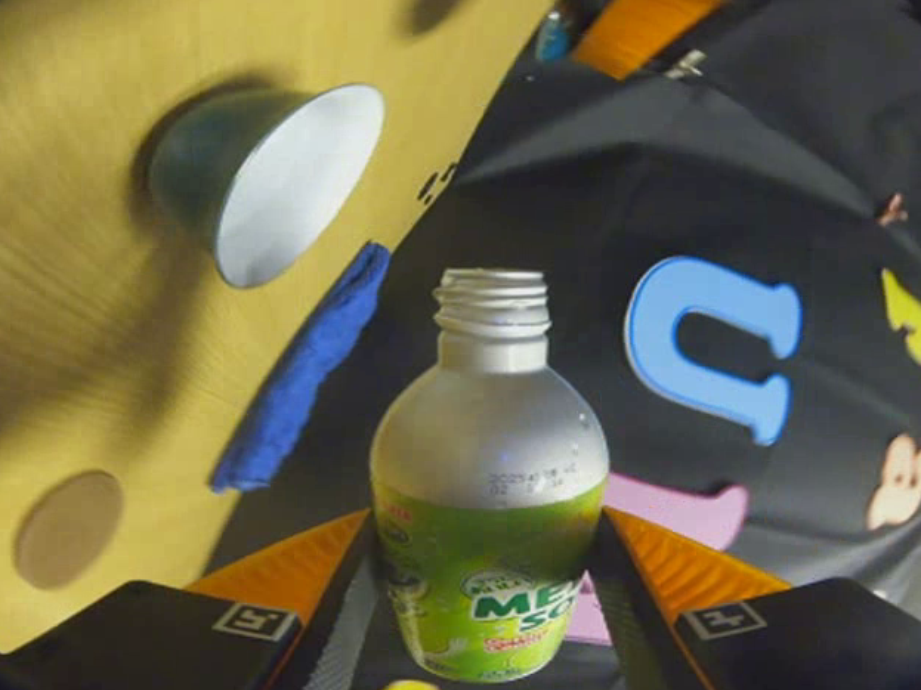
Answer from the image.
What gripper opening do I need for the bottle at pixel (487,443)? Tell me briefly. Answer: About 5.8cm.
